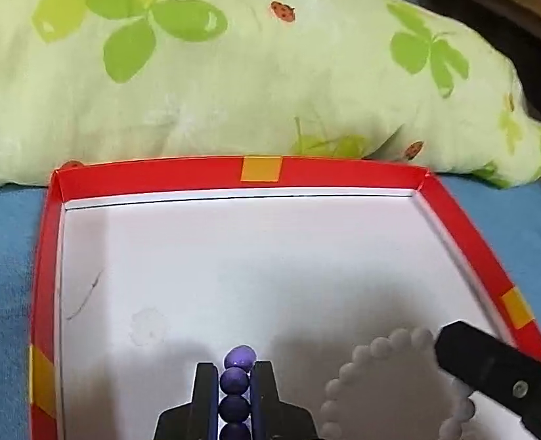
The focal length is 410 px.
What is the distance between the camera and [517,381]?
0.336ft

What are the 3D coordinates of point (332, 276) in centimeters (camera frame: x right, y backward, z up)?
(3.5, -22.5, -3.1)

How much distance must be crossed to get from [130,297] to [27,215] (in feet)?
0.303

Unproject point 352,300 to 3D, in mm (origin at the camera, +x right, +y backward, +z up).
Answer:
(46, -217, -43)

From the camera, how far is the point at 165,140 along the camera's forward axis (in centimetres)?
24.6

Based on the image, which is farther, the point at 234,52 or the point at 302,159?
the point at 302,159

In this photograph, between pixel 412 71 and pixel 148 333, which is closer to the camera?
pixel 148 333

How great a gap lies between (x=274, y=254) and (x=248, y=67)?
118 millimetres

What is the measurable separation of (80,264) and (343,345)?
141 millimetres

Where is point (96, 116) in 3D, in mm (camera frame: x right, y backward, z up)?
(-103, -222, 65)

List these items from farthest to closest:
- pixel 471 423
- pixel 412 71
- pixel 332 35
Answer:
pixel 412 71
pixel 332 35
pixel 471 423

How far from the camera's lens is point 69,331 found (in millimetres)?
163

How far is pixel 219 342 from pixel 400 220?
16.6 centimetres

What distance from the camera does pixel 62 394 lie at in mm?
140

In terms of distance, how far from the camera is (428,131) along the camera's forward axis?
303mm

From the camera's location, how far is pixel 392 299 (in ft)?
0.738

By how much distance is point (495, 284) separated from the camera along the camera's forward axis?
0.783ft

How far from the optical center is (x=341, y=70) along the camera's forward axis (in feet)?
0.861

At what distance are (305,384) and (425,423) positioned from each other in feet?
0.216

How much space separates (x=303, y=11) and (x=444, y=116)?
0.142 m

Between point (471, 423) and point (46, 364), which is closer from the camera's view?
point (46, 364)

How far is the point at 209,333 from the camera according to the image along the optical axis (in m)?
0.181

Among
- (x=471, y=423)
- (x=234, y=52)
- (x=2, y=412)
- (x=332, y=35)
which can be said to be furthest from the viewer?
(x=332, y=35)
